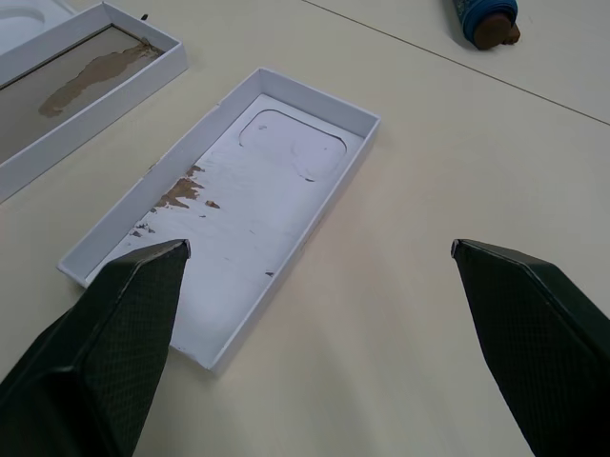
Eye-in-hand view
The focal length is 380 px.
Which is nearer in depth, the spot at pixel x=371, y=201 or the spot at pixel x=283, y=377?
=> the spot at pixel x=283, y=377
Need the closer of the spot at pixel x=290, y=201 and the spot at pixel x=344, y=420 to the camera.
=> the spot at pixel x=344, y=420
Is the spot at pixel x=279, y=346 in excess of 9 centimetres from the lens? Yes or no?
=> yes
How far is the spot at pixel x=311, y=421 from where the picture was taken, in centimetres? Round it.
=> 18 centimetres
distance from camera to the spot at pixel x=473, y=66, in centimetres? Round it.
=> 33 centimetres
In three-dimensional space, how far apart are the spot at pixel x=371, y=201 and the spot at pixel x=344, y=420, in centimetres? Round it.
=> 13 centimetres
